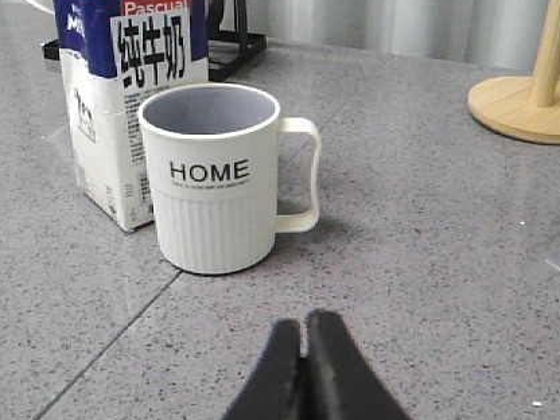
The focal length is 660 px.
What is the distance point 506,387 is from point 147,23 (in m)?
0.278

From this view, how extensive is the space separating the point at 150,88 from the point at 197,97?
1.14 inches

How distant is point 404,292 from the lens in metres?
0.395

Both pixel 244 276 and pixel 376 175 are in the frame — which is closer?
pixel 244 276

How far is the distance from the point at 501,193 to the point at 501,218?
3.6 centimetres

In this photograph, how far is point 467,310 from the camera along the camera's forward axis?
1.246ft

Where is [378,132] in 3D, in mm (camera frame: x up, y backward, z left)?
(69, -583, -88)

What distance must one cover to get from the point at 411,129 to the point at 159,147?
291 millimetres

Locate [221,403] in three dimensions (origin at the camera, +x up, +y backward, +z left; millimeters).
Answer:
(-93, -324, 28)

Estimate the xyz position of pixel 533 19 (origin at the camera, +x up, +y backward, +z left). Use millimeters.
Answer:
(207, -710, -276)

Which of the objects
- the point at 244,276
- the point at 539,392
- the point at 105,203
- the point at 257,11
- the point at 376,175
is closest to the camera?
the point at 539,392

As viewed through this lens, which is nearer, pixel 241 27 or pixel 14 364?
pixel 14 364

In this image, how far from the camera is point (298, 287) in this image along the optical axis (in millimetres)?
399

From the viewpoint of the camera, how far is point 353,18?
814mm

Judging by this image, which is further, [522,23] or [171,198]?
[522,23]

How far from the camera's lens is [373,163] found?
0.534m

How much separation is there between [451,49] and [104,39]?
1.735ft

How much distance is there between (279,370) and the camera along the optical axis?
0.094m

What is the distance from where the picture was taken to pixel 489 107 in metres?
0.594

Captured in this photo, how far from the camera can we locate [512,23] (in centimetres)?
72.5

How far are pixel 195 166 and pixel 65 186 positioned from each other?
0.180 m

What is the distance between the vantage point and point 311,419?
3.73 inches

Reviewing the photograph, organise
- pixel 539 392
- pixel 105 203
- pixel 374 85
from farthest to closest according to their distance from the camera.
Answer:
pixel 374 85 > pixel 105 203 > pixel 539 392
